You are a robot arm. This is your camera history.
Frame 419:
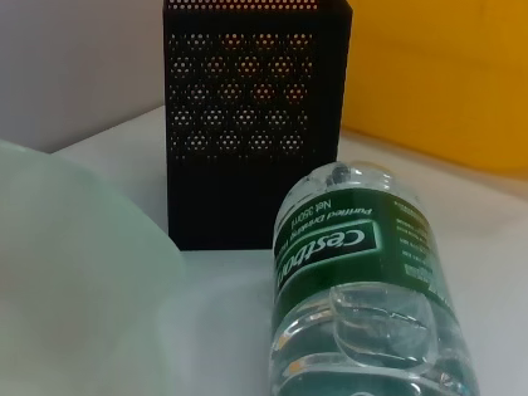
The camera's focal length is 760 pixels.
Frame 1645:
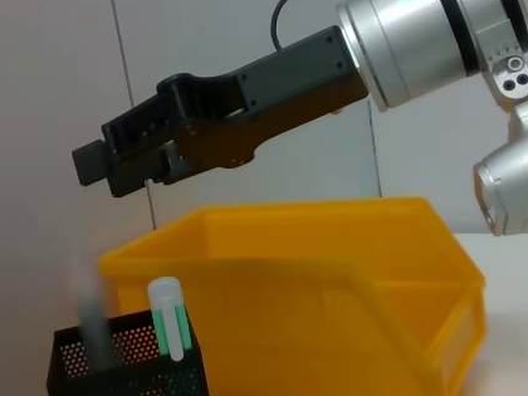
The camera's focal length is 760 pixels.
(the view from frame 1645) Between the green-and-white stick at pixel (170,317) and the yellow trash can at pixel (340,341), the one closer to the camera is the green-and-white stick.
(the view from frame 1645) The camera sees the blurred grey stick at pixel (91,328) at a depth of 41.2 centimeters.
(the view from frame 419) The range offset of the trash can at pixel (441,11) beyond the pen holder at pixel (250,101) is 7.2 centimeters.
